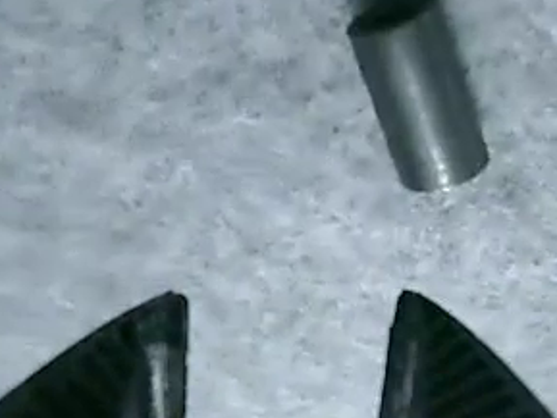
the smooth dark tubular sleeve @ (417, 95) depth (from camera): 6.1 inches
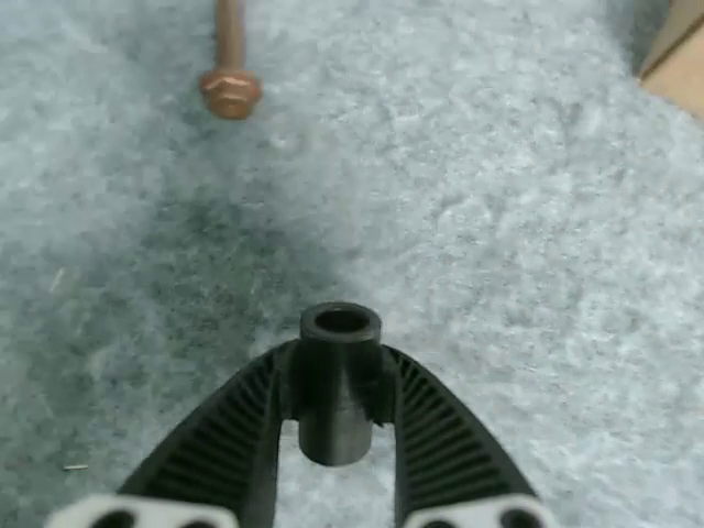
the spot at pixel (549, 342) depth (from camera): 6.6 inches
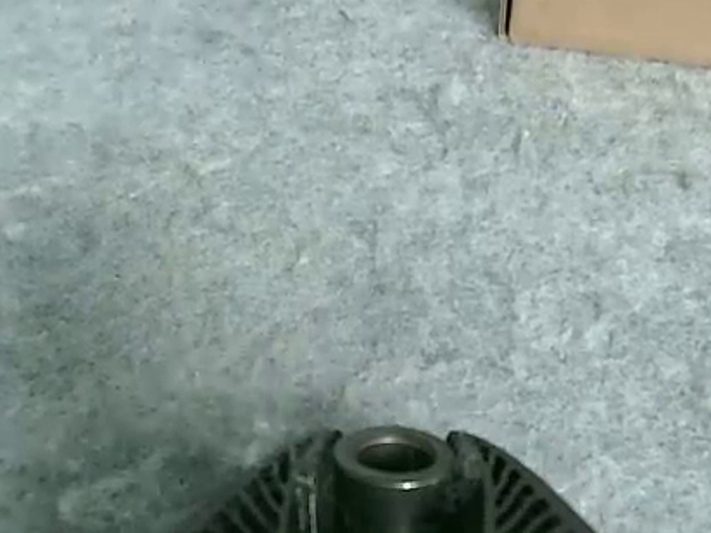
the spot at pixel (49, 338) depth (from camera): 7.6 inches
